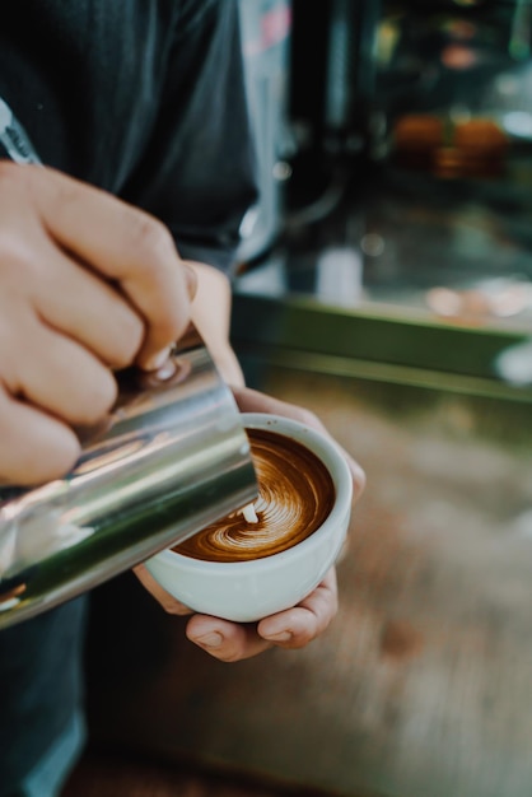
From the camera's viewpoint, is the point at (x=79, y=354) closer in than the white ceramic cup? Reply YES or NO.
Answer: YES
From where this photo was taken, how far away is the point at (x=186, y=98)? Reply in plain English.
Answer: Roughly 64.7 cm from the viewpoint.
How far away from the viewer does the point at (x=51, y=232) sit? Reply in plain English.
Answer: The depth is 36.5 cm.
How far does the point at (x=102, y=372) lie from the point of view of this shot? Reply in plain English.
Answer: The depth is 37.9 cm.
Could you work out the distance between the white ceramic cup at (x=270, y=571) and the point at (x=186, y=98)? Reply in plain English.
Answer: I'd say 31.5 cm.
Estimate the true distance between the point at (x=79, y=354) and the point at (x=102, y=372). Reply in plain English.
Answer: About 1.1 cm apart.
